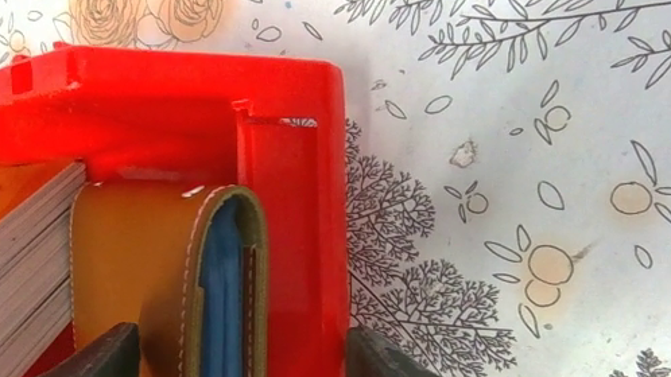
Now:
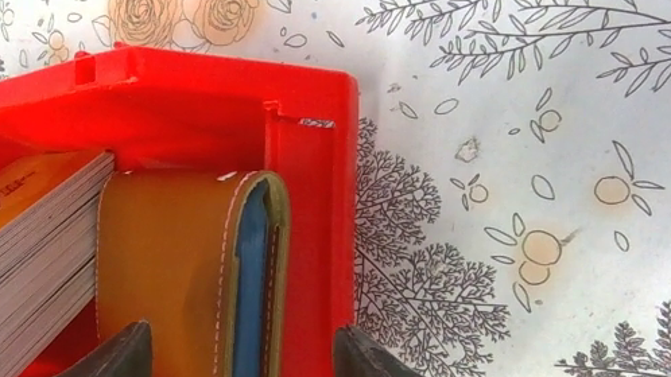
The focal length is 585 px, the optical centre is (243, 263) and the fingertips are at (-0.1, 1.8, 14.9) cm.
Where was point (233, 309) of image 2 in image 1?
[198, 347]
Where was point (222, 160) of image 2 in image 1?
[200, 170]
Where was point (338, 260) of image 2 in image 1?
[329, 275]
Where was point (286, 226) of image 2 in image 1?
[263, 246]
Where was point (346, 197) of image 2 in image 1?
[334, 204]
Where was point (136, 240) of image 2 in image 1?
[102, 263]
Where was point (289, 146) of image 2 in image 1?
[264, 151]
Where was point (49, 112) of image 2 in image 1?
out of view
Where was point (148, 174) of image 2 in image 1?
[118, 187]
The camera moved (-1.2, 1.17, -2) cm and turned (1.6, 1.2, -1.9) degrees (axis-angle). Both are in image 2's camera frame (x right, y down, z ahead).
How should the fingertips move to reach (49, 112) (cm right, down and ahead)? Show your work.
Match in image 1: out of view, so can't triangulate
Depth ≈ 17.5 cm
Right of the camera = (x - centre x) · depth / focal length = (49 - 243) · 17.5 / 585 = -5.8 cm
Down from the camera = (y - centre y) · depth / focal length = (112 - 263) · 17.5 / 585 = -4.5 cm
Offset = (right, down, depth) - fingertips = (-5.8, -4.5, 17.5) - (-0.1, 1.8, 14.9) = (-5.7, -6.3, 2.6) cm
Between the fingers? no
